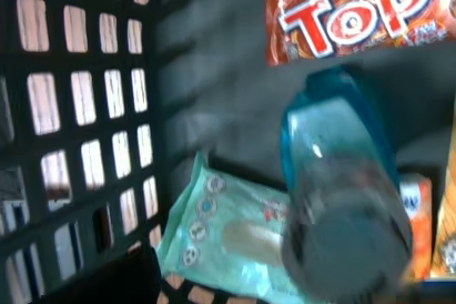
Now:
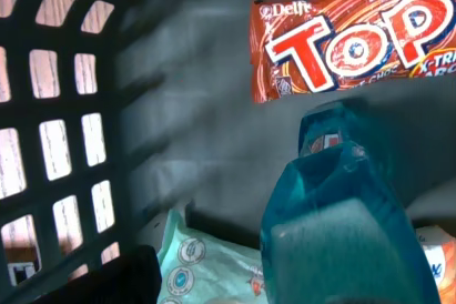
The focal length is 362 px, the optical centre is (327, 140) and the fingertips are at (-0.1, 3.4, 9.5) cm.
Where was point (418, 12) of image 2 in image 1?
out of view
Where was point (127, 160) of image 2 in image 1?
[162, 110]
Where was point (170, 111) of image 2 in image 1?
[198, 71]
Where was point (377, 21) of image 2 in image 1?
out of view
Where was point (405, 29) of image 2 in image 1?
[391, 6]
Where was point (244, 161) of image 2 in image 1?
[258, 117]
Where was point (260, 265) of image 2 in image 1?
[270, 198]
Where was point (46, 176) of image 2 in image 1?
[108, 114]
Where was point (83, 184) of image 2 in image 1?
[132, 123]
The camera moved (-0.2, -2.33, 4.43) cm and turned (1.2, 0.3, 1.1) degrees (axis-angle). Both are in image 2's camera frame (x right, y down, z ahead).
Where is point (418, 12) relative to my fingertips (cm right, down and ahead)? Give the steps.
Match in image 1: out of view, so can't triangulate
Estimated depth ≈ 17.1 cm
Right of the camera = (x - centre x) · depth / focal length = (418 - 327) · 17.1 / 362 = 4.3 cm
Down from the camera = (y - centre y) · depth / focal length = (12 - 140) · 17.1 / 362 = -6.0 cm
Offset = (right, down, depth) - fingertips = (4.3, -6.0, 17.1) - (-0.1, 3.4, 9.5) = (4.4, -9.4, 7.6) cm
If I closed now, would that point be between the fingertips? no
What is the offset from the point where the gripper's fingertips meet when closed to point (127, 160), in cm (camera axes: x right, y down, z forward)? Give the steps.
Match in image 1: (162, 110)
Lens distortion: small
With the camera's turn undone = (162, 110) rotated by (-1.2, -0.3, -1.1) degrees = (159, 121)
Disparity in y = 121 - 160 = -39 px
Pixels from centre = 121 - 140 = -19 px
Depth = (focal length · move down - pixels from centre · move ahead) / disparity = (362 · (-2.33) - (-19) · 4.43) / (-39) = (-843.46 - (-84.17)) / (-39) = -759.29 / (-39) = 19.5 cm
Right of the camera = (x - centre x) · depth / focal length = (127 - 327) · 19.5 / 362 = -10.8 cm
Down from the camera = (y - centre y) · depth / focal length = (160 - 140) · 19.5 / 362 = 1.1 cm
Offset = (right, down, depth) - fingertips = (-10.8, 1.1, 19.5) - (-0.1, 3.4, 9.5) = (-10.7, -2.3, 10.0) cm
If I closed now, would that point be between the fingertips? no
